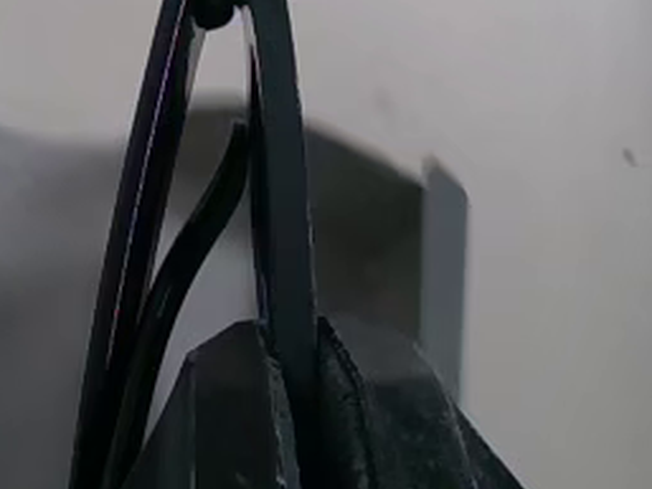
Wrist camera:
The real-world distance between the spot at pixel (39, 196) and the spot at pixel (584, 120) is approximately one hundred thirty-one millimetres.
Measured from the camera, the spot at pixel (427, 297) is one hundred ninety-two millimetres away.
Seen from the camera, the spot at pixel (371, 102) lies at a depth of two hundred four millimetres.
